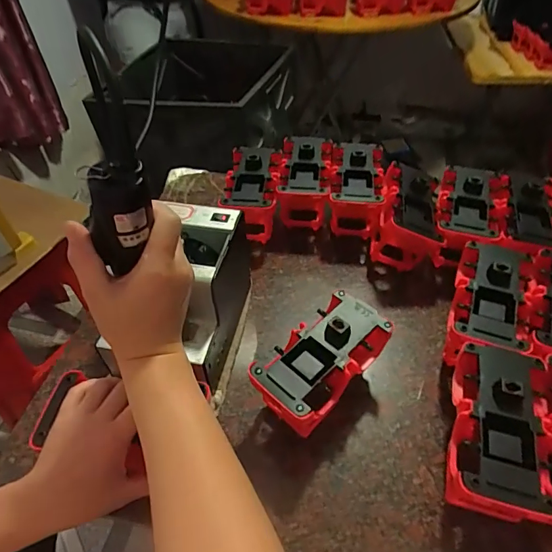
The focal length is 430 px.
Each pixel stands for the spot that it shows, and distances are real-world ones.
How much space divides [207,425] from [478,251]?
408 mm

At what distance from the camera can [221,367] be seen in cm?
51.2

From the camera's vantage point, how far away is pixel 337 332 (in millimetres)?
445

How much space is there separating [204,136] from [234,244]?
598 mm

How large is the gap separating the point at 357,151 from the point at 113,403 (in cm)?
51.2

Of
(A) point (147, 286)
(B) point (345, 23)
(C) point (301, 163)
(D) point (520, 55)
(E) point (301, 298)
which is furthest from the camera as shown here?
(D) point (520, 55)

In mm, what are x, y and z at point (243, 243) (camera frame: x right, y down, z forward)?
(-52, -52, 691)

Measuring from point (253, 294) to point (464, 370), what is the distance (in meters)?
0.293

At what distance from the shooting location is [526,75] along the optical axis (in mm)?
1613

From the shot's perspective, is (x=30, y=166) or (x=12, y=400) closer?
(x=12, y=400)

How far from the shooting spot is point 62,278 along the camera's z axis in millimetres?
1049

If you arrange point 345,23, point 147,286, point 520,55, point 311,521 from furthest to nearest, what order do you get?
1. point 520,55
2. point 345,23
3. point 311,521
4. point 147,286

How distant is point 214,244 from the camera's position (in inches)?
19.77

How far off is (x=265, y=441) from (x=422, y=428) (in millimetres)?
175

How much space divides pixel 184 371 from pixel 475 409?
0.881 ft

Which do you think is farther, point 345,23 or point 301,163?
point 345,23

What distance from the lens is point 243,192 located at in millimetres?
641

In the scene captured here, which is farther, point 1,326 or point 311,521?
point 1,326

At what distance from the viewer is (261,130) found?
3.946ft

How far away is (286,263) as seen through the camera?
659mm

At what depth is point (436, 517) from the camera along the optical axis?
16.47 inches

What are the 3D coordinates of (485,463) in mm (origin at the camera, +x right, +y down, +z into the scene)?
(179, 160, 367)

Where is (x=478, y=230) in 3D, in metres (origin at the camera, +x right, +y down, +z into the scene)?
(0.270, -0.060, 0.573)
